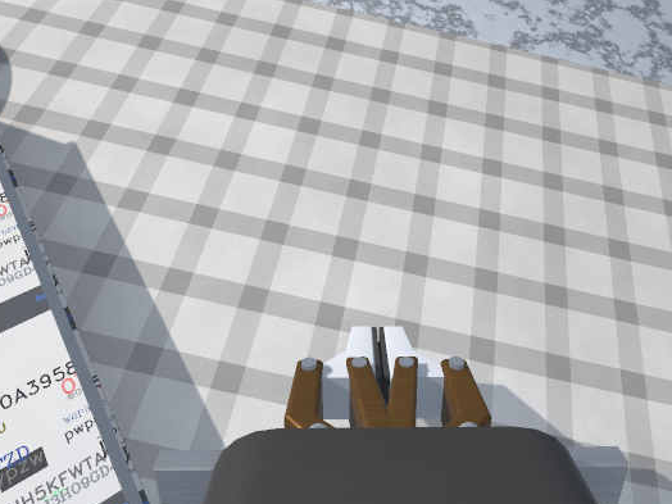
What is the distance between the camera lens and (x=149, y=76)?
0.23 m

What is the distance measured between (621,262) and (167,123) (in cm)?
22.1

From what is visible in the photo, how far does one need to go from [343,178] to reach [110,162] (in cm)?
10.4

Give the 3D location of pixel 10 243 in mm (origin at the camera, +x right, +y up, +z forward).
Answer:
(-112, 3, 164)

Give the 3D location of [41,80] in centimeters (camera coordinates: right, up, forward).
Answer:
(-14.2, 8.3, 22.5)

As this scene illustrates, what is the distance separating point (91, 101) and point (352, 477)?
0.21 m

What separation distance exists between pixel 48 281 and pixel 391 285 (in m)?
0.13

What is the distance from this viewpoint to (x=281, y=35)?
25.4 centimetres

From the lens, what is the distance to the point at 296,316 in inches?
7.20

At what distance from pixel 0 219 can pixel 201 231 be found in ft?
0.22

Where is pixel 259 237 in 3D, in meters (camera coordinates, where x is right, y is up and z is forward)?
(-0.032, 0.006, 0.197)

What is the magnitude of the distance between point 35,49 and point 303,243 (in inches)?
6.76

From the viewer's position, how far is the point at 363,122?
230 millimetres

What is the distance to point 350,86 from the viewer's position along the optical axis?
9.48 inches

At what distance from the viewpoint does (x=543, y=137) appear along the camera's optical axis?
0.24 m

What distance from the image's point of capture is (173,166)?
0.21 m

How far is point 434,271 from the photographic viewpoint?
197mm

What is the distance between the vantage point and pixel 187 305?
181 mm
